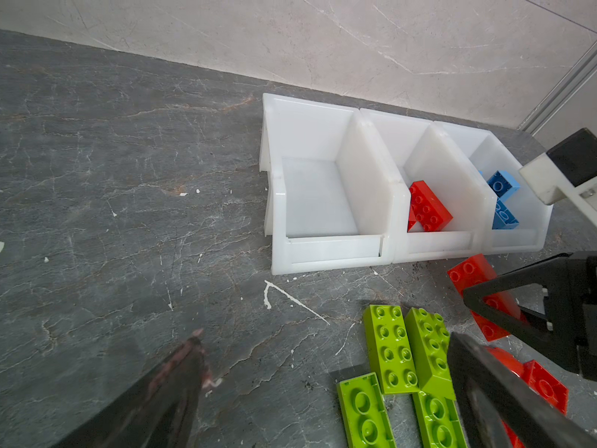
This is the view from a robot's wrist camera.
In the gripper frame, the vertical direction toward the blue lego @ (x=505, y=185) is down.
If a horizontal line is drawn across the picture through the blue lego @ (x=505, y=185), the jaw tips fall below it.
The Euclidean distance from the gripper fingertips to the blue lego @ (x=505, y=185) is 37.0 cm.
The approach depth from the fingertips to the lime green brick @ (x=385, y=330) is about 9.0 cm.
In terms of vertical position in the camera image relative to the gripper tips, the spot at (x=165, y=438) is further down.
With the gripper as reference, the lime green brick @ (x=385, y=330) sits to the right.
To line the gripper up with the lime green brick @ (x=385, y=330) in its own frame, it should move 5.1 cm to the right and 9.5 cm down.
